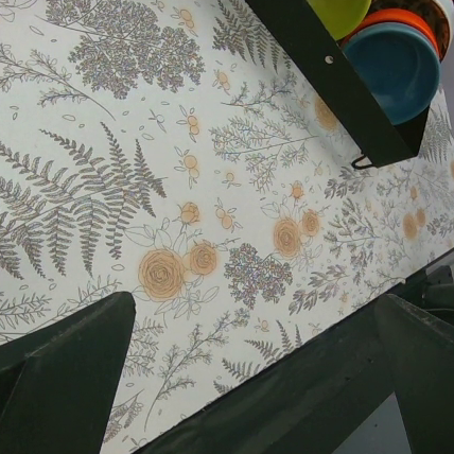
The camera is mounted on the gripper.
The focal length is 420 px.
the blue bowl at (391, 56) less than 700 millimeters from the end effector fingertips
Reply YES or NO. YES.
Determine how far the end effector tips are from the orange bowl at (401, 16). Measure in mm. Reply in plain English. 401 millimeters away.
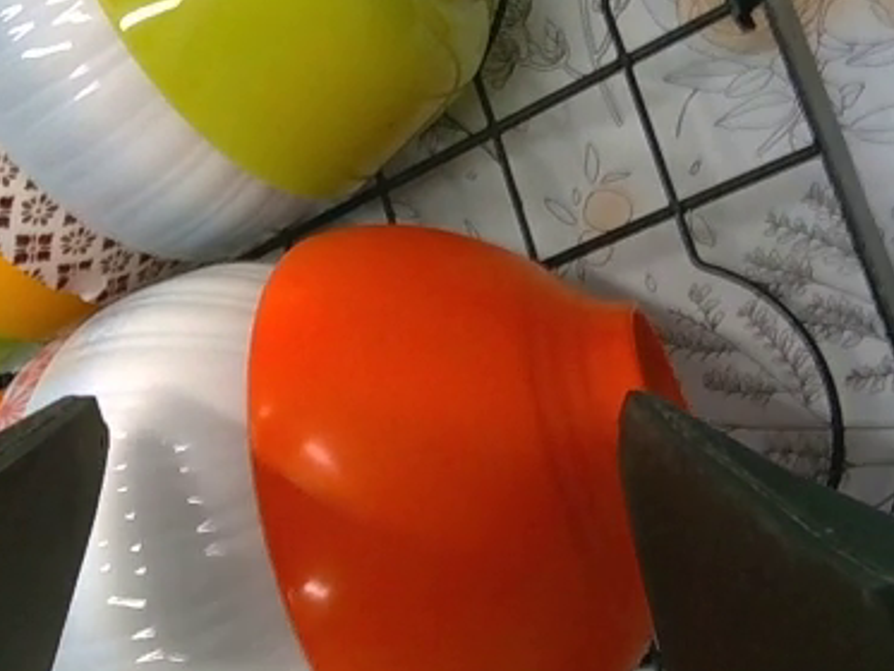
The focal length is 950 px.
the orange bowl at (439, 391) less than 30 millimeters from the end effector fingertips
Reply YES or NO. YES.
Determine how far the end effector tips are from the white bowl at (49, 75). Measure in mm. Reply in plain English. 95 millimeters away.
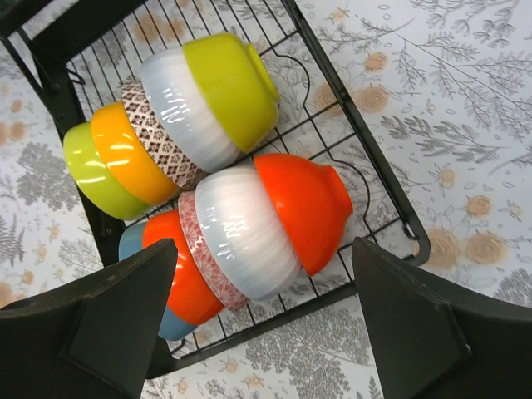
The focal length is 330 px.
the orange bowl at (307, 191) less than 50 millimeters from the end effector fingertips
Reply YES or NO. NO.
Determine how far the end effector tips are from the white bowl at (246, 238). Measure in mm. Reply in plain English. 84 millimeters away.
